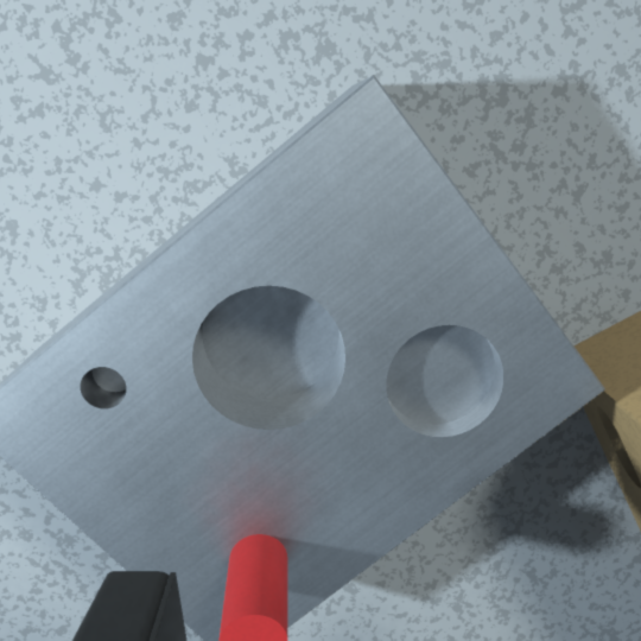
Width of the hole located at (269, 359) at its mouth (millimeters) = 32
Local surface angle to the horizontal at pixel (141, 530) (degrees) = 0
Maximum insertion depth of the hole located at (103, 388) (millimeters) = 10
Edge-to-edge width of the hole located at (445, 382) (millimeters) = 26
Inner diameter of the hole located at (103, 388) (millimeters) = 9
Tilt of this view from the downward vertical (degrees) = 16
